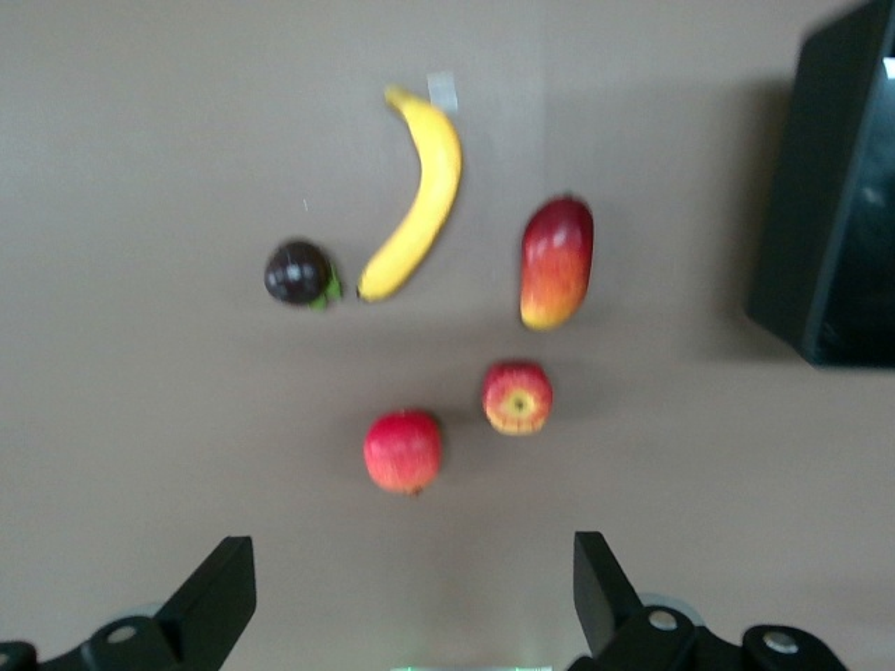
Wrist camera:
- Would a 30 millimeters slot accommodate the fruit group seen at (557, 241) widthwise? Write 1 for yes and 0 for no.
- 0
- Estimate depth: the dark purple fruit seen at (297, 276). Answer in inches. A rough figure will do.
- 19 inches
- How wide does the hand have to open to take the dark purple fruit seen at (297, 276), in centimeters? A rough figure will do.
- 5 centimeters
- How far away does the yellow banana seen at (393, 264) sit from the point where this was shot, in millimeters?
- 493 millimeters
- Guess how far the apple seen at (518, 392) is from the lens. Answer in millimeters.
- 498 millimeters
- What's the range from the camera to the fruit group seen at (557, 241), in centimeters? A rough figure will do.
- 46 centimeters
